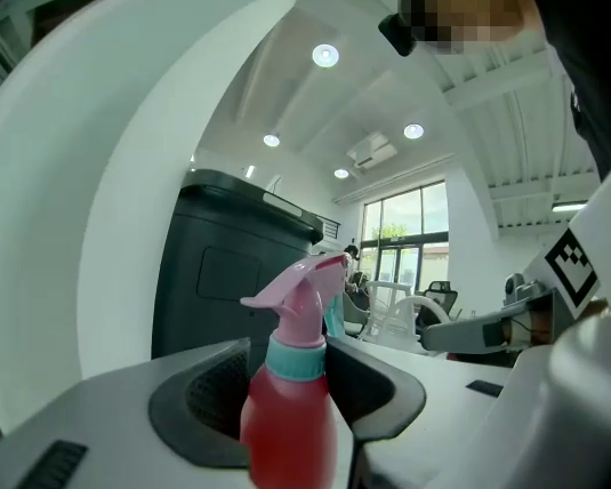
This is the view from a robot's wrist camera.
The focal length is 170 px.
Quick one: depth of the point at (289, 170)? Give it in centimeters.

582.2 cm.

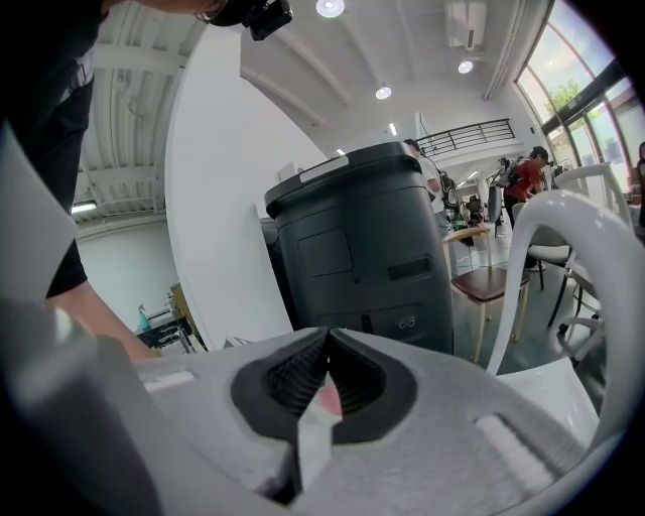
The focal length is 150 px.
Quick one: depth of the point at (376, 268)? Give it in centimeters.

39.4 cm.

